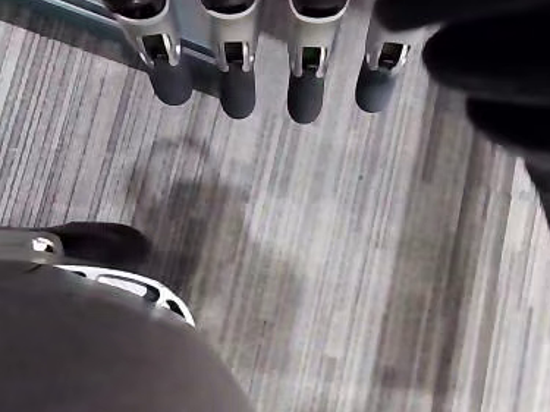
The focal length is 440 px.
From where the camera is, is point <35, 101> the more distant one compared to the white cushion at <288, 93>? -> Not in this picture.
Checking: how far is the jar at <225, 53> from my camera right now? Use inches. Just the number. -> Not in the image.
Is a striped floor visible? -> Yep.
I'd like the distance from the camera to point <307, 104>. Use inches. Just the number. -> 6.7
